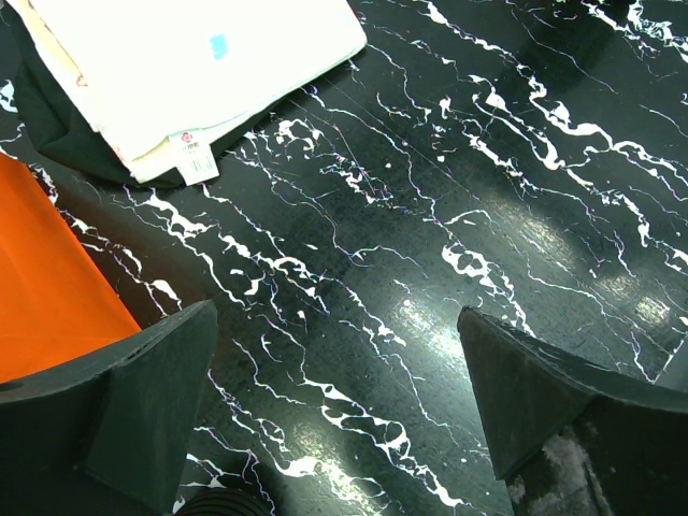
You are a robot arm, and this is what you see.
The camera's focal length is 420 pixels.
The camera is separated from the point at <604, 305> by 0.355 m.
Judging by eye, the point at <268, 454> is 0.336 m from the camera.
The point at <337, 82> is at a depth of 0.403 m.
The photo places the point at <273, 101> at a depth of 0.384 m.
